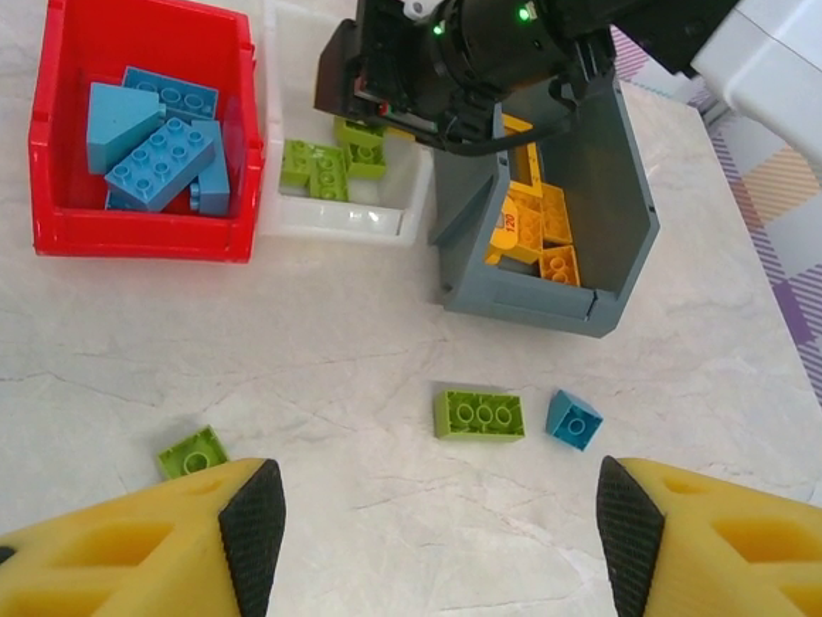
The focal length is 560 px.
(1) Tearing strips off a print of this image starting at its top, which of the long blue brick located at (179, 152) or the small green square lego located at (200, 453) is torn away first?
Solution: the long blue brick
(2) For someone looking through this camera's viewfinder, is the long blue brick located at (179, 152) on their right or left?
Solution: left
